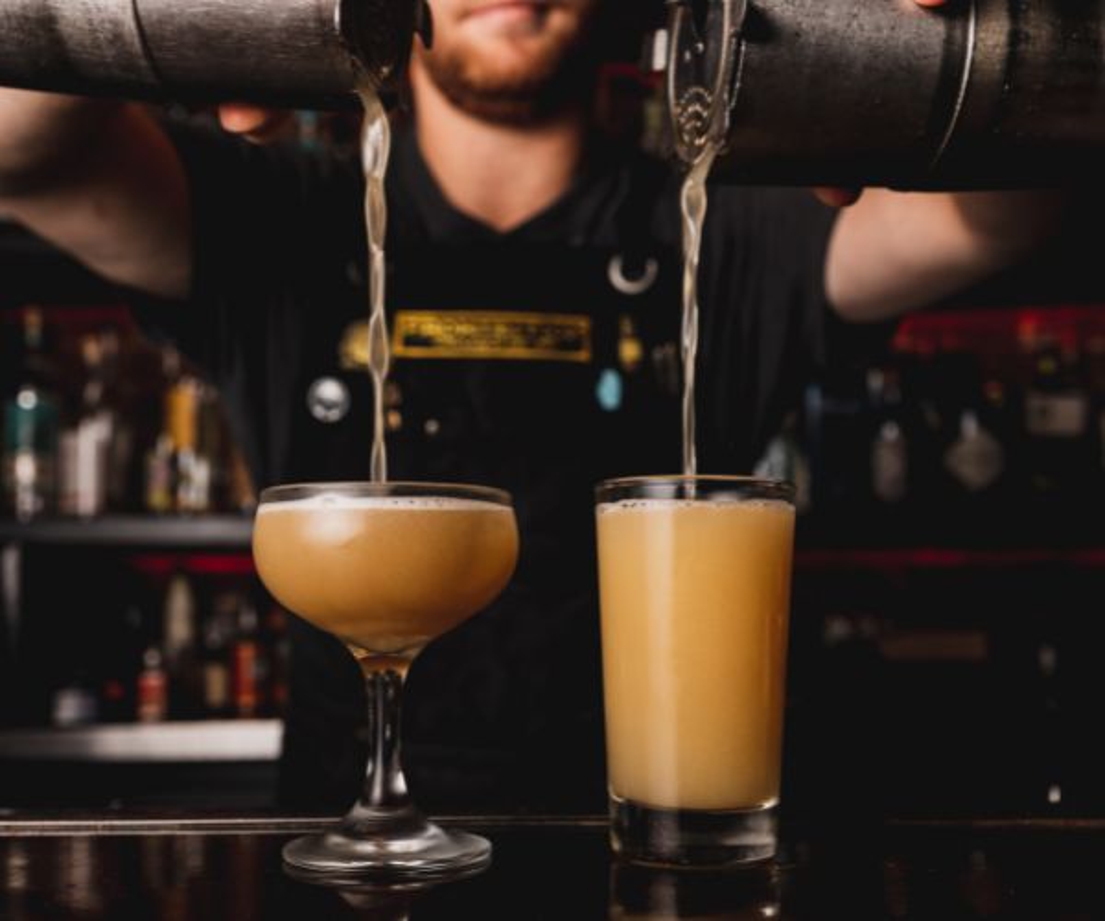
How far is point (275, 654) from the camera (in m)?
2.967
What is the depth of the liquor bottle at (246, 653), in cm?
285.5
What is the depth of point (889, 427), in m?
2.875
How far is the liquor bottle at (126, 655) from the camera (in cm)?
293.8
